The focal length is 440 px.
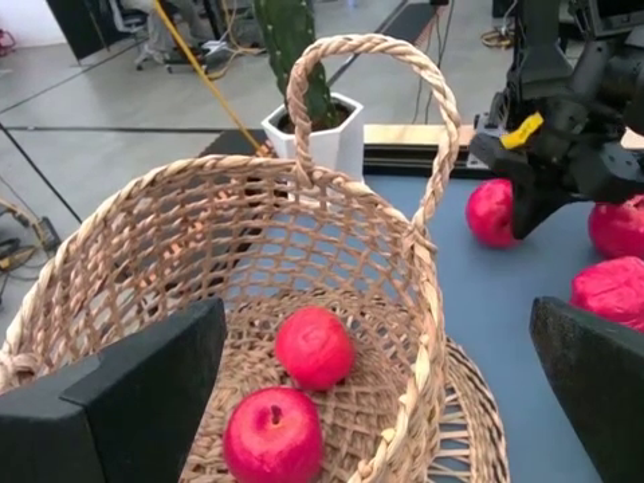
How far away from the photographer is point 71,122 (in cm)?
379.3

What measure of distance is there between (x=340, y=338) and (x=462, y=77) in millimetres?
3251

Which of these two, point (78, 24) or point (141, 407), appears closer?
point (141, 407)

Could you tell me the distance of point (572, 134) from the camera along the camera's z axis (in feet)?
1.24

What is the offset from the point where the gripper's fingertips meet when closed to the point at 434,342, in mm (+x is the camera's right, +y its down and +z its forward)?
(45, 34, 121)

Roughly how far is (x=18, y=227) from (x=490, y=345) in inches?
109.54

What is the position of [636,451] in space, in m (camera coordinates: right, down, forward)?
(0.055, 0.037, 0.072)

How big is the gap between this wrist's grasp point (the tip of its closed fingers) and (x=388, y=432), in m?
0.11

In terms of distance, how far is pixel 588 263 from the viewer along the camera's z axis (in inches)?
19.25

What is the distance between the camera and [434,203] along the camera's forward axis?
26.5 cm

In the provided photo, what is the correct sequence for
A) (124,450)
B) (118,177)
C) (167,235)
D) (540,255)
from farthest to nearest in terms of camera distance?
(118,177) → (540,255) → (167,235) → (124,450)

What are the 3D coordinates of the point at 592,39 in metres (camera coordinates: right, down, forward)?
(0.220, -0.165, 0.342)

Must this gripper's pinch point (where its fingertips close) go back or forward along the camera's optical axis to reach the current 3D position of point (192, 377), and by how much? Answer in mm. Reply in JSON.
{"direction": "back", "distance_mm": 21}

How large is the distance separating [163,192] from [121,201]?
0.110ft

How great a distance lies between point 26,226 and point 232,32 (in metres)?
3.03

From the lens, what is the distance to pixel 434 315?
9.53 inches

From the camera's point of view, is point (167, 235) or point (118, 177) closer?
point (167, 235)

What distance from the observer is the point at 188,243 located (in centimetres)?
41.6

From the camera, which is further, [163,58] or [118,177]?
[163,58]

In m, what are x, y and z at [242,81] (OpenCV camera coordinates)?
(-0.695, -1.402, 3.835)

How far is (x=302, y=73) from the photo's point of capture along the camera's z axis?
10.89 inches

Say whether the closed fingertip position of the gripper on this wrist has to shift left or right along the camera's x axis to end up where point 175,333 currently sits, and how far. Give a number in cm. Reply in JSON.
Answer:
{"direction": "left", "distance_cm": 4.3}

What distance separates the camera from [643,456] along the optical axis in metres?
0.07

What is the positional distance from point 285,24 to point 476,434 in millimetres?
477

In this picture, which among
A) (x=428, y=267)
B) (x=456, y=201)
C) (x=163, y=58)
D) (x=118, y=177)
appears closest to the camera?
(x=428, y=267)

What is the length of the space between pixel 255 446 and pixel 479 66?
354.3 cm

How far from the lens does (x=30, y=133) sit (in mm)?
3787
